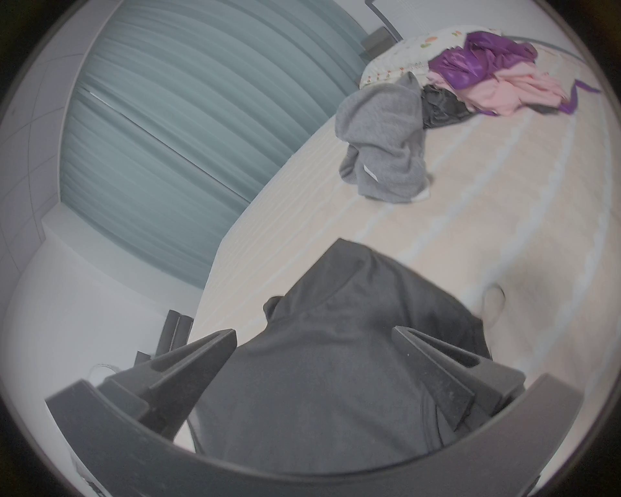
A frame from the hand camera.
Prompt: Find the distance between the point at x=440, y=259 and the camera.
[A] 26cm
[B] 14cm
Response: B

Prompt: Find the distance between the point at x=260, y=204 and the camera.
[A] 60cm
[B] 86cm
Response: B

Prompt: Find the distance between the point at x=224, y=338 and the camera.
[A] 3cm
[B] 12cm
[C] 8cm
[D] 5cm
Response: C

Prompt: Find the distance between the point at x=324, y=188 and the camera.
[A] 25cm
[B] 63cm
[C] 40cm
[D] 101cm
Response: C

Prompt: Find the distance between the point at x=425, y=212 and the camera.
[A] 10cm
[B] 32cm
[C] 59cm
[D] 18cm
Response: D

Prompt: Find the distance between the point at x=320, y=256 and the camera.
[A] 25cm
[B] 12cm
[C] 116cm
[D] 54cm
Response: A

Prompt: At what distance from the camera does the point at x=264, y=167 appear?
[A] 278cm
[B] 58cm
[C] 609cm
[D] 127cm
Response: D

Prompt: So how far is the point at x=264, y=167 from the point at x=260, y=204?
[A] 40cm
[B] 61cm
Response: B

